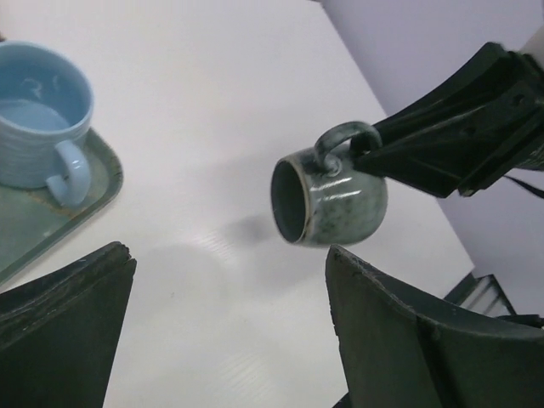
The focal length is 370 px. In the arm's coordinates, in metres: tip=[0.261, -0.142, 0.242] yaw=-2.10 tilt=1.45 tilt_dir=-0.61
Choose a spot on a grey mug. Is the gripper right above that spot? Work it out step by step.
Grey mug: at (330, 199)
Spot straight below the gripper: (95, 341)
Error right in the picture ≈ 0.125 m
Error up in the picture ≈ 0.095 m
Picture right, in the arm's axes = (cos(yaw), sin(yaw)) = (cos(-2.10), sin(-2.10)) = (-0.505, -0.863)
Picture up, in the arm's axes = (-sin(yaw), cos(yaw)) = (0.863, -0.505)
Move = error right · picture right + error up · picture up = 0.125 · (-0.505, -0.863) + 0.095 · (0.863, -0.505) = (0.019, -0.156) m
Goal = tip + move = (0.261, -0.142) + (0.019, -0.156) = (0.280, -0.298) m
Distance to move = √(0.019² + (-0.156)²) = 0.157 m
Lined up (within 0.02 m)? 0.157 ≥ 0.02, so no
